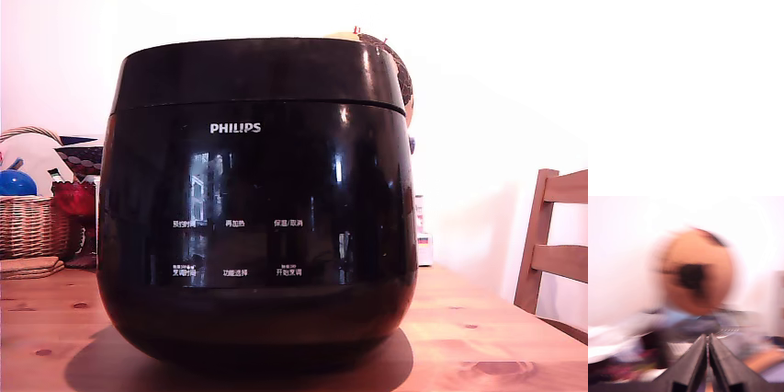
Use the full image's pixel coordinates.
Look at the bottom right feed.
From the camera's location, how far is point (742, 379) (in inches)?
3.08

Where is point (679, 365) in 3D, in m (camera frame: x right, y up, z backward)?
(-0.003, -0.031, -0.093)

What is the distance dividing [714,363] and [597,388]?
58 millimetres

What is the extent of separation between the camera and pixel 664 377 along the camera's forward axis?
0.08m

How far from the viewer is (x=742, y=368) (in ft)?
0.29

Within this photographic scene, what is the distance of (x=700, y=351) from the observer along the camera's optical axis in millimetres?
105

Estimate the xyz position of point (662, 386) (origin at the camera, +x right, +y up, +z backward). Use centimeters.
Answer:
(-0.6, -2.5, -5.8)

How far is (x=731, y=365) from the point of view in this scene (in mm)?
90

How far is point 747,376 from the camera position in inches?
3.18

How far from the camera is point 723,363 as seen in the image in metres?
0.09

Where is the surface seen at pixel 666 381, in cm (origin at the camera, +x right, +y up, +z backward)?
(-0.7, -3.3, -8.1)

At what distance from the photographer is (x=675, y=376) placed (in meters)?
0.08

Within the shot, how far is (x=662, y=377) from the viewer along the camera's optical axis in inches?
3.31
